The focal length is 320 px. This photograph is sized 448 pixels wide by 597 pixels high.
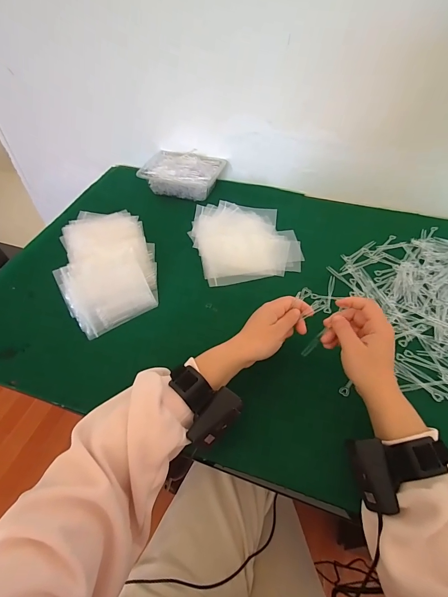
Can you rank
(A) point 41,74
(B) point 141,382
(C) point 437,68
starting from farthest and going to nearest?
(A) point 41,74
(C) point 437,68
(B) point 141,382

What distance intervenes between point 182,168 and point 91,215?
22.2 centimetres

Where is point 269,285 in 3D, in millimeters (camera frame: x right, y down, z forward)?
(81, -22, 574)

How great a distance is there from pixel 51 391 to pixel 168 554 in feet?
0.984

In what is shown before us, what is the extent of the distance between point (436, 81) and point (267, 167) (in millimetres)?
314

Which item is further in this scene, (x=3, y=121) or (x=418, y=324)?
(x=3, y=121)

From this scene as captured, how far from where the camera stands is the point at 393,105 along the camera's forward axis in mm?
609

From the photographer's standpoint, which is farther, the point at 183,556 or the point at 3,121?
the point at 3,121

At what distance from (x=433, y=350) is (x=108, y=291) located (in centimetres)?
49.9

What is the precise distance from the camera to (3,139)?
3.002 ft

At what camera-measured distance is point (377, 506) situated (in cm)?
31.4

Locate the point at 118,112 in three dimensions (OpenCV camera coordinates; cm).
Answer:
(-24.8, -43.1, 76.3)

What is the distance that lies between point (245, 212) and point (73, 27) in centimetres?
50.8

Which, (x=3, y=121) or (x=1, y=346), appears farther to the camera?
(x=3, y=121)

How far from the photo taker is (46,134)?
85.0cm

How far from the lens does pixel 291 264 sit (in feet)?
1.960

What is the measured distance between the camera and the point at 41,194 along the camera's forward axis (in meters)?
0.964

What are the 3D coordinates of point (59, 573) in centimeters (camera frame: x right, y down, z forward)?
(-12.6, 21.0, 22.9)

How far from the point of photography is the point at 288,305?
441 mm

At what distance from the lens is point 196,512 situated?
473 mm

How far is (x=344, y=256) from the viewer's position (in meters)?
0.607

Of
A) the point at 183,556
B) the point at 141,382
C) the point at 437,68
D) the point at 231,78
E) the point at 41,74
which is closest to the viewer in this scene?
the point at 141,382

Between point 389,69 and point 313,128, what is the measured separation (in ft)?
0.469
